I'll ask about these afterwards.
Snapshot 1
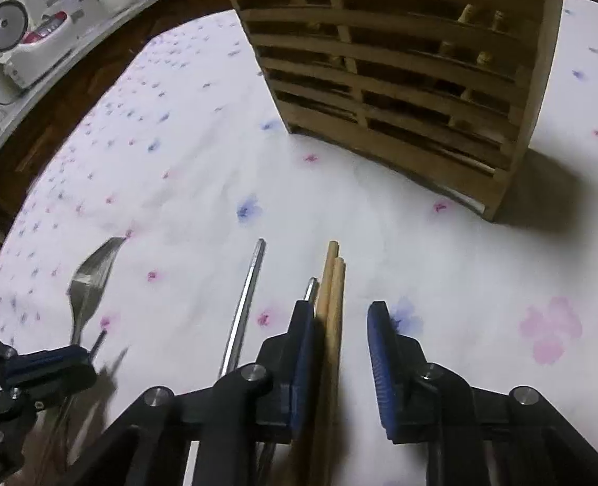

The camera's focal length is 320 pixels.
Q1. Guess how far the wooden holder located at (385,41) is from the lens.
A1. That's 9.9 cm.

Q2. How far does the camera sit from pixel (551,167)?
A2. About 13.0 cm from the camera.

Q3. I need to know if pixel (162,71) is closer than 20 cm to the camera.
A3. Nope

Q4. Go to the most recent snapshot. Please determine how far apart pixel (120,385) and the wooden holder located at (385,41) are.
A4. ~20.0 cm

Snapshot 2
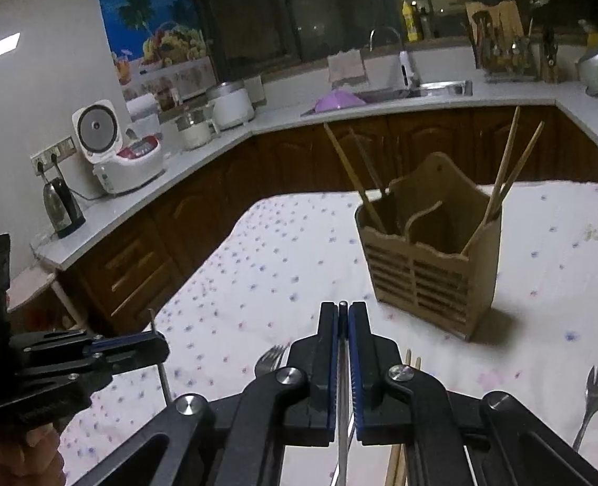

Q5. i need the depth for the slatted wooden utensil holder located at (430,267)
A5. I'd say 30.3 cm.

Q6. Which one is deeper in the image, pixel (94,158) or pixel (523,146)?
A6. Pixel (94,158) is further.

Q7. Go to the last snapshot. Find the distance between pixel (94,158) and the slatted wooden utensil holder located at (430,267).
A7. The distance is about 149.2 cm.

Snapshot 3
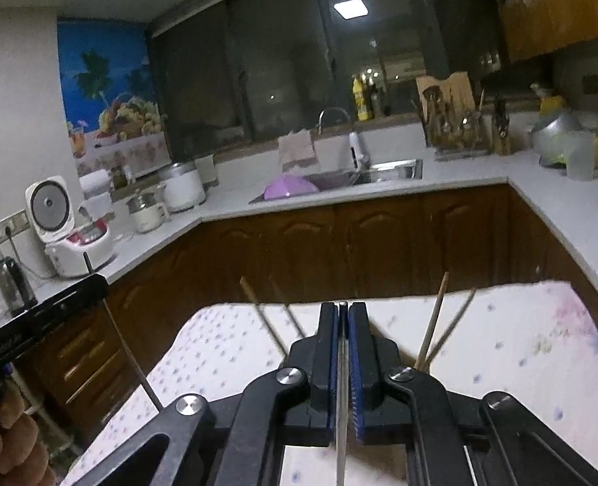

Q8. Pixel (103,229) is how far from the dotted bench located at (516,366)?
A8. 141.9 cm

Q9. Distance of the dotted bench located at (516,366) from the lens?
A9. Close to 35.8 cm.

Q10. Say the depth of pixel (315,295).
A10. The camera is 155.8 cm from pixel (315,295).

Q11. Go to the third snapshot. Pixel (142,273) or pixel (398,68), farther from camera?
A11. pixel (398,68)

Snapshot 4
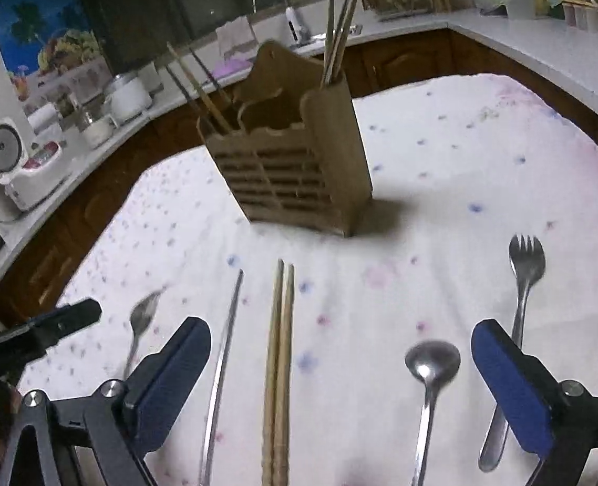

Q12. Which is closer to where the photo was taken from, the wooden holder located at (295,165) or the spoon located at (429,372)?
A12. The nearer one is the spoon.

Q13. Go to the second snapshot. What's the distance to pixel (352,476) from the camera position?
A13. Depth: 23.5 cm.

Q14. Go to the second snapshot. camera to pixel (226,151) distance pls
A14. That's 146.1 cm.

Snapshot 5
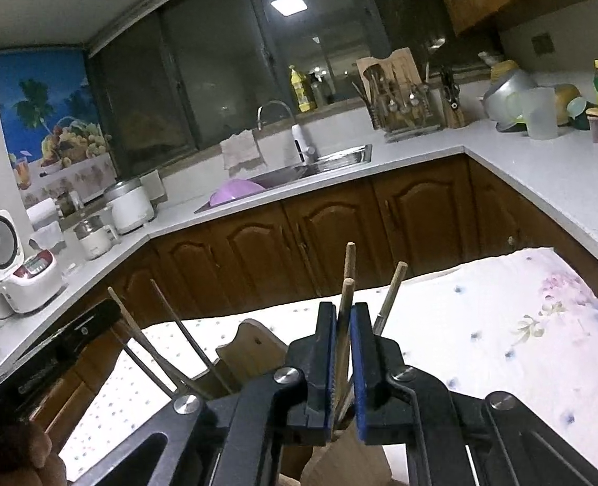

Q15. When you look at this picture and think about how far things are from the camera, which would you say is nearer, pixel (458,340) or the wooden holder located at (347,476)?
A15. It's the wooden holder located at (347,476).

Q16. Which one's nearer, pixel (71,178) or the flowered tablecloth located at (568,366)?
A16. The flowered tablecloth located at (568,366), I think.

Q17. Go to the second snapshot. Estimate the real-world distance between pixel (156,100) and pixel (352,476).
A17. ~205.9 cm

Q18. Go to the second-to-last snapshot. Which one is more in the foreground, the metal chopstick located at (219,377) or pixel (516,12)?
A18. The metal chopstick located at (219,377), I think.

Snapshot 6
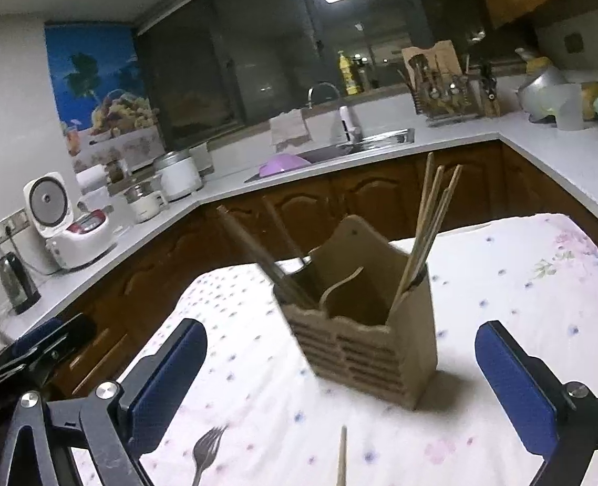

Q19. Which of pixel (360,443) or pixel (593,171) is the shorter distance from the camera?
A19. Pixel (360,443).

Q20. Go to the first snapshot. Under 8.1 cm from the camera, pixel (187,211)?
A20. Nope

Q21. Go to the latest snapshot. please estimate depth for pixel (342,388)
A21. It's about 34.7 cm away.

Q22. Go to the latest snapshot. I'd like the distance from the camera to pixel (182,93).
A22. 214.0 cm.

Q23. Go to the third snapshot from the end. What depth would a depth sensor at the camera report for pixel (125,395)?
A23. Roughly 6.9 cm from the viewpoint.

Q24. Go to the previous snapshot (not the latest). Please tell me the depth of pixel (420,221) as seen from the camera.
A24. 115.0 cm.

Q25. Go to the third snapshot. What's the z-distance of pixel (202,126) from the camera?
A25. It's about 220.4 cm away.

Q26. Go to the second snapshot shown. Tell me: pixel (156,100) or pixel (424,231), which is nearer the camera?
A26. Pixel (424,231), I think.

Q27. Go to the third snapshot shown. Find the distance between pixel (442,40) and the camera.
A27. It's about 144.0 cm away.

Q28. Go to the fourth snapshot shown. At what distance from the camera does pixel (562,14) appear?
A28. It's about 59.5 cm away.

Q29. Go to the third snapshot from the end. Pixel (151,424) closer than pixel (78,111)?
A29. Yep

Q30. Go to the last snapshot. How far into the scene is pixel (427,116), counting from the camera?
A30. Maybe 140.1 cm.

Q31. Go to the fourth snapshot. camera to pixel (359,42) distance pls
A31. I'd estimate 104.2 cm.

